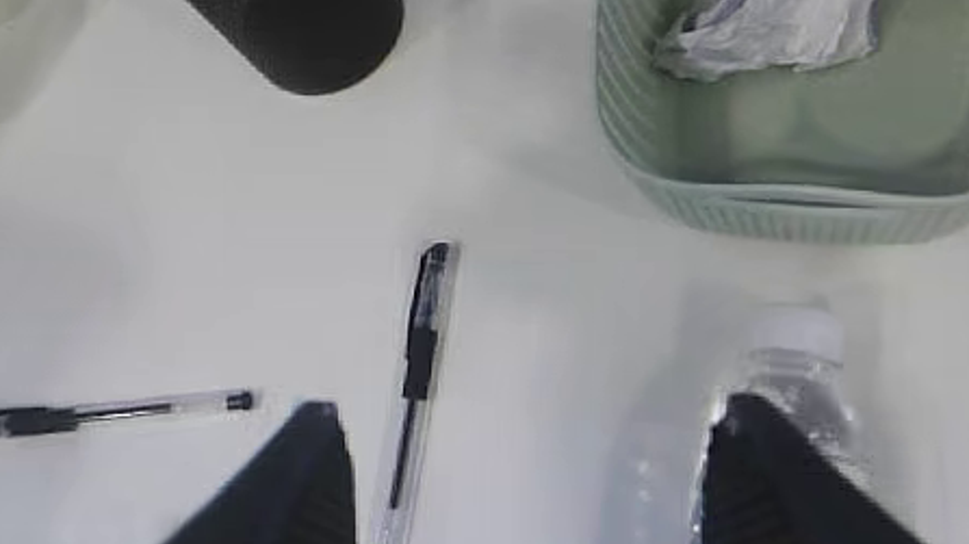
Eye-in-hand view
Q: After going 9.9 cm forward, am I still short of the bottle cap? True or false?
A: True.
Q: The bottle cap sits on which side of the fingers, left or right?
A: Should be right.
